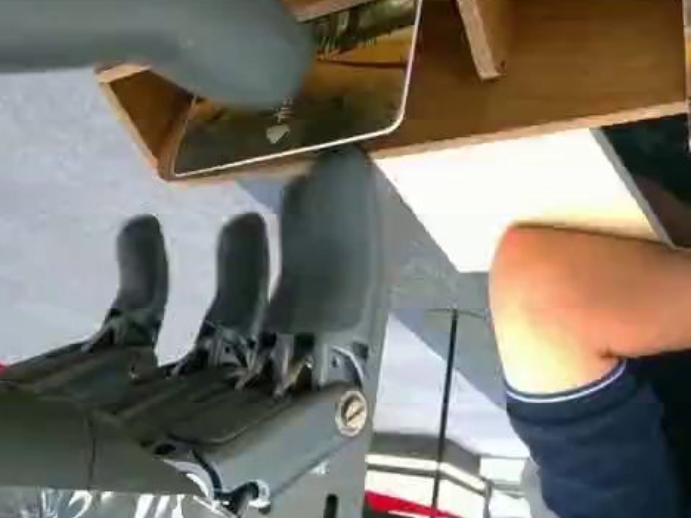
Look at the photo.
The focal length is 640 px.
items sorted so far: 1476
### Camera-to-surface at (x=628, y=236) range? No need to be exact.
43 centimeters

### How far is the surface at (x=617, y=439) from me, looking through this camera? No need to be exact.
40 centimeters

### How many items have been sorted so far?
1476 items have been sorted so far.

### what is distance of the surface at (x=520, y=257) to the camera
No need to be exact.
43 centimeters

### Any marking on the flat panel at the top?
Yes, there's a small pale mark with some light lettering near it on the dark picture surface.

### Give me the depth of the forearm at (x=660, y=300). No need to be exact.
39 centimeters

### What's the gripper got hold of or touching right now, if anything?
It looks to be gripping a flat, dark panel with rounded corners and a pale edge.

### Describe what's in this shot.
A dark grey robot hand is at a flat panel with a picture on it by a brown wooden shelf or frame, with a person's bare limb and navy clothing on the right and a pale grey surface below.

